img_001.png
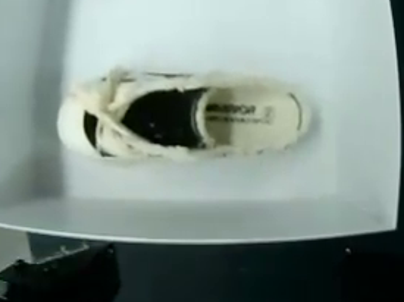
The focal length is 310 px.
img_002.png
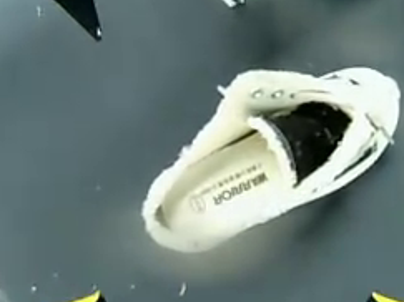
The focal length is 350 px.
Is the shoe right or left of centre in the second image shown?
right
